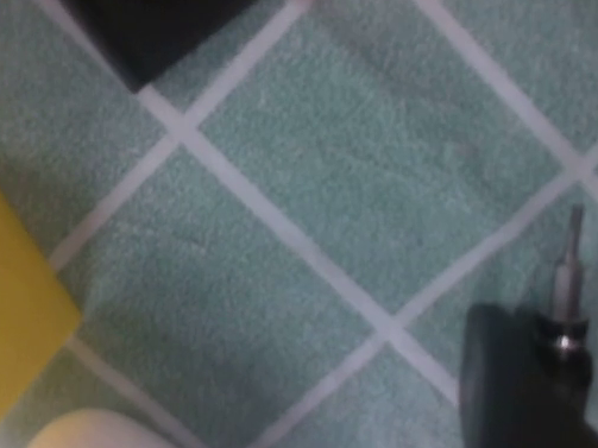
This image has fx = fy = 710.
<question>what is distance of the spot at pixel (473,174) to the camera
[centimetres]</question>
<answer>Roughly 12.9 centimetres from the viewpoint.</answer>
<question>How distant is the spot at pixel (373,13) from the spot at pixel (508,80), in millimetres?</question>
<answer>Just about 26 millimetres.</answer>
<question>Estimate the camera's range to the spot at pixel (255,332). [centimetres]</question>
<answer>Approximately 14.1 centimetres.</answer>
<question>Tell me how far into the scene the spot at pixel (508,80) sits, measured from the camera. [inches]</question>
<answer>Depth: 4.9 inches.</answer>
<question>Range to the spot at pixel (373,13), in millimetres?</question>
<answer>Close to 122 millimetres.</answer>
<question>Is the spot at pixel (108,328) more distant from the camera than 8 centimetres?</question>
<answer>Yes.</answer>
